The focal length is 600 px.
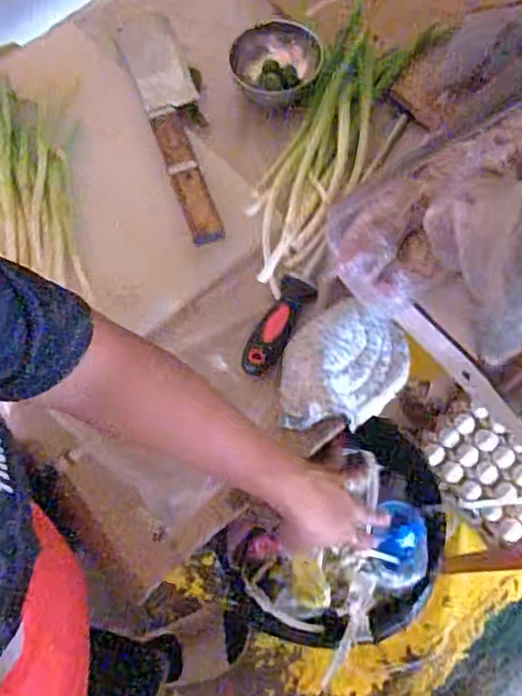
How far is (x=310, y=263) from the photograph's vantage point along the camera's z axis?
665 millimetres

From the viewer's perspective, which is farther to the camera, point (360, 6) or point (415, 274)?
point (360, 6)

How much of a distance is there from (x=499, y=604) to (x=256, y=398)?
94.0cm

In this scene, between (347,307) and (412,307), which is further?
(347,307)

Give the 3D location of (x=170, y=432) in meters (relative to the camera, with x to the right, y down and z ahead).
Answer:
(-0.071, 0.066, 0.478)

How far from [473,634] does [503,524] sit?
0.836ft

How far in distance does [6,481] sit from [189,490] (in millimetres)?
302

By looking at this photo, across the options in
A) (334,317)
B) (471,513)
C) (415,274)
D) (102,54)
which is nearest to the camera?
(415,274)

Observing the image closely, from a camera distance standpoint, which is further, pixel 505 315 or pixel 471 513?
pixel 471 513

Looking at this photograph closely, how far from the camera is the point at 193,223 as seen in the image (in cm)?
63.9

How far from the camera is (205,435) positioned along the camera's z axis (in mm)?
480

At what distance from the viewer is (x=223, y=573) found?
90.9 centimetres

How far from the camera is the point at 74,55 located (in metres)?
0.79

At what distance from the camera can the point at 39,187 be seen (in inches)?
27.74

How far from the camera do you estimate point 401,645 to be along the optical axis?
1208 mm

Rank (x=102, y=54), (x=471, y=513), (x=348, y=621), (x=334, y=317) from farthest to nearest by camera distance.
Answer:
(x=471, y=513)
(x=348, y=621)
(x=102, y=54)
(x=334, y=317)

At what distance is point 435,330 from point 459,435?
29.06 inches

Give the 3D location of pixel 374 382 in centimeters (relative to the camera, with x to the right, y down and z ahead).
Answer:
(11.5, 3.5, 60.8)

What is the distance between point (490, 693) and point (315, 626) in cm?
57.7

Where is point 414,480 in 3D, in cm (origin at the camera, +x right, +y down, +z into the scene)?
(24.5, 21.0, 95.7)

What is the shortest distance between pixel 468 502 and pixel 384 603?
1.173 feet

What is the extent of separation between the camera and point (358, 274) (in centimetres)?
49.3

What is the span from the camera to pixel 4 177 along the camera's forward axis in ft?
2.31
